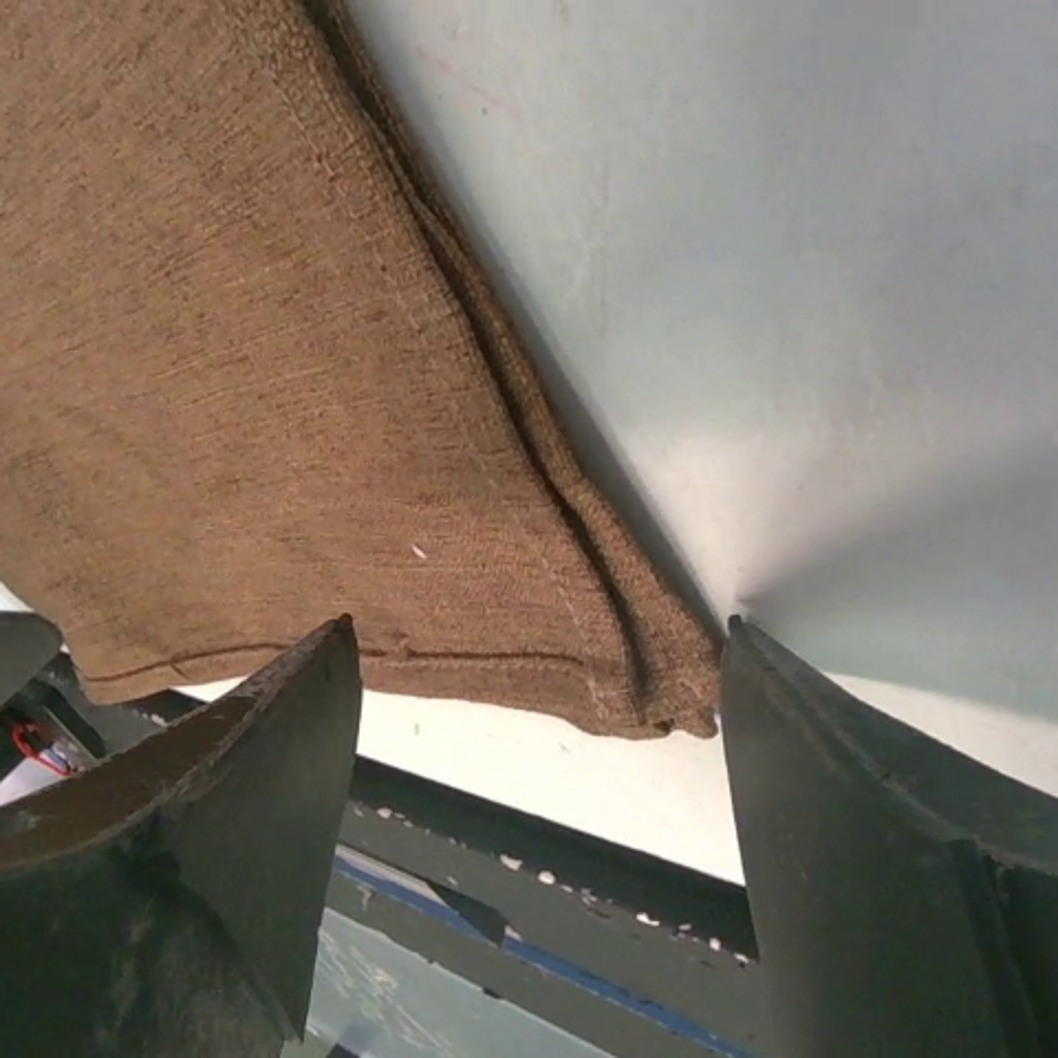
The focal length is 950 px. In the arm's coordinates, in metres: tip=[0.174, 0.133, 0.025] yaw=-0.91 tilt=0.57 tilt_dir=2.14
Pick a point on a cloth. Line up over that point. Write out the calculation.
Cloth: pixel (69, 219)
Where the gripper would land: (574, 591)
Offset right in the picture ≈ -0.103 m
Offset up in the picture ≈ 0.036 m
Picture right, in the arm's axes = (cos(yaw), sin(yaw)) = (cos(-0.91), sin(-0.91)) = (0.614, -0.790)
Picture up, in the arm's axes = (-sin(yaw), cos(yaw)) = (0.790, 0.614)
Move = offset right · picture right + offset up · picture up = -0.103 · (0.614, -0.790) + 0.036 · (0.790, 0.614) = (-0.035, 0.103) m
Target = tip + move = (0.174, 0.133) + (-0.035, 0.103) = (0.139, 0.236) m
Distance to move = √((-0.035)² + 0.103²) = 0.109 m
Lined up already (within 0.02 m)? 0.109 ≥ 0.02, so no
